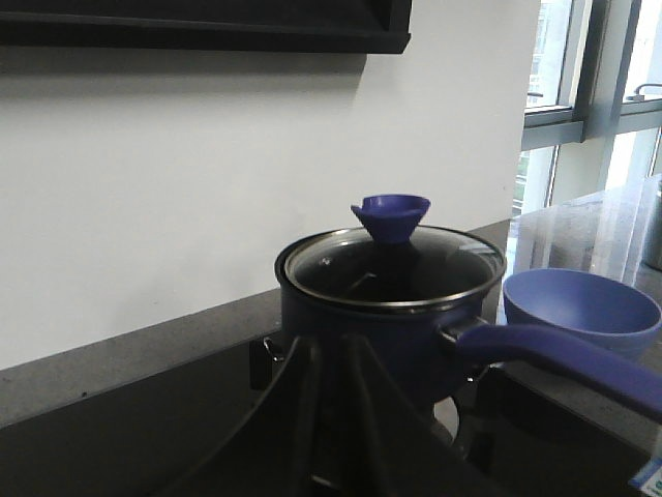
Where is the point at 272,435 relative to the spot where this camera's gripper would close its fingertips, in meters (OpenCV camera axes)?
(-0.008, -0.003, -0.042)

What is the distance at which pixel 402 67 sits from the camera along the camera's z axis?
0.697 metres

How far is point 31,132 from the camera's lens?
17.88 inches

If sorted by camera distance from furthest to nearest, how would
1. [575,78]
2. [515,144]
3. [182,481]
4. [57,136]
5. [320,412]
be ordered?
[575,78]
[515,144]
[57,136]
[320,412]
[182,481]

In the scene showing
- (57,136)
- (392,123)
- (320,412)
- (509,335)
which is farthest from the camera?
(392,123)

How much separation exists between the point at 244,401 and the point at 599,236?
701mm

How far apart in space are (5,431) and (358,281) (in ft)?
1.043

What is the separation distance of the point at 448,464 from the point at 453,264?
310mm

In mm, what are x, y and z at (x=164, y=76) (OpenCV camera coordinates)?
(-166, -150, 510)

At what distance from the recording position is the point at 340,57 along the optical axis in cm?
63.1

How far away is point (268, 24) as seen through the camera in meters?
0.502

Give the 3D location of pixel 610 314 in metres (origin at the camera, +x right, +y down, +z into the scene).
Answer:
(0.307, 0.095, 0.567)

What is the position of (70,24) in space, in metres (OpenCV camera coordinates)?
(-0.199, -0.155, 0.393)

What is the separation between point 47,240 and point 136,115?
0.146m

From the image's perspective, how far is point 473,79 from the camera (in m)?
0.789

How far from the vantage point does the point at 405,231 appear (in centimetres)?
37.6

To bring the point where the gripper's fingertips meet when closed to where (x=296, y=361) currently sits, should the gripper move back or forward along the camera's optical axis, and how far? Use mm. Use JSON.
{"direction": "back", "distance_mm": 19}

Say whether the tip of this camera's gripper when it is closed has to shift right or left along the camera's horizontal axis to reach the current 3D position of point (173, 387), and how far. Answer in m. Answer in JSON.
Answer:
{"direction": "left", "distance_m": 0.146}

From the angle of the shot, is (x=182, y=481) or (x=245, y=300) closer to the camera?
(x=182, y=481)

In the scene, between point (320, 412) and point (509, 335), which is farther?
point (509, 335)

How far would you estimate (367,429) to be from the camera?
0.250ft

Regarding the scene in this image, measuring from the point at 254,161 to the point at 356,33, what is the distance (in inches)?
7.13

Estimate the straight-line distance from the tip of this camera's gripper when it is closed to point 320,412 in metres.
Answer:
0.032

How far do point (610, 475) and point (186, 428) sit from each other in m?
0.335

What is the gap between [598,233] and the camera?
902 mm

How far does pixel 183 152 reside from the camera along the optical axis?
543 millimetres
